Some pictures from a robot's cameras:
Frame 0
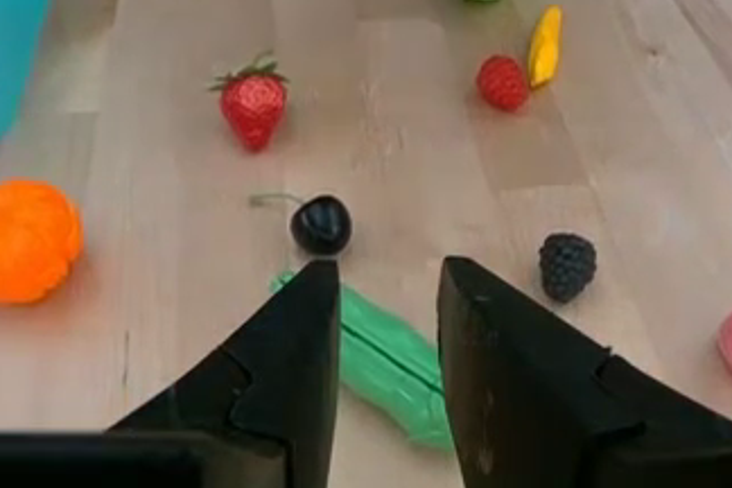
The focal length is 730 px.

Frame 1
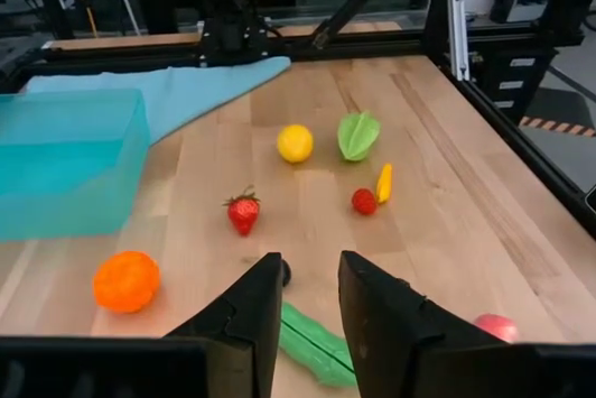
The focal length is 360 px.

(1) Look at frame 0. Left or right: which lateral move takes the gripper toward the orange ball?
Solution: Left.
